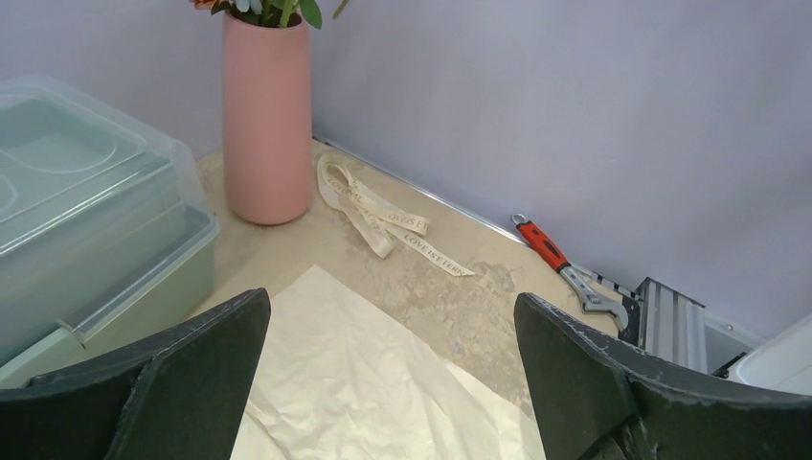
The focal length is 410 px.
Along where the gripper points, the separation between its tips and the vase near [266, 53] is 14.0 in.
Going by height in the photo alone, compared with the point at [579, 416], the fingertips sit higher.
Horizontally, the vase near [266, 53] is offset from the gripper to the left.
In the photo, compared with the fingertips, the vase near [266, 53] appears higher.
